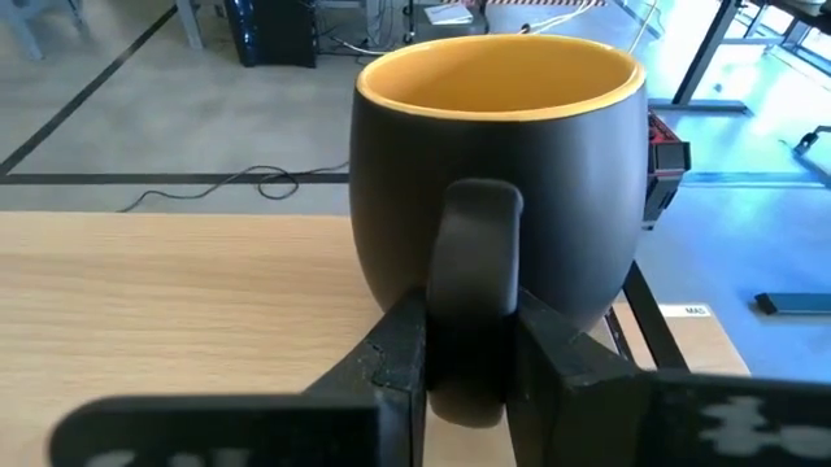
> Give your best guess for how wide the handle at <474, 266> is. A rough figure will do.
2 cm.
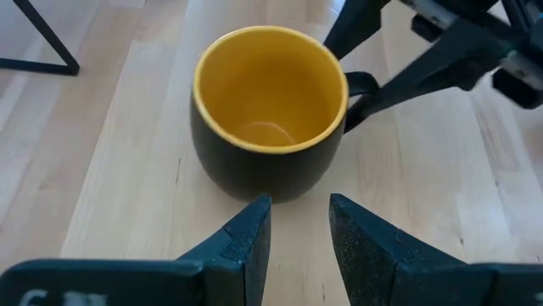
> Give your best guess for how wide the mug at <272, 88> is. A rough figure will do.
9 cm.
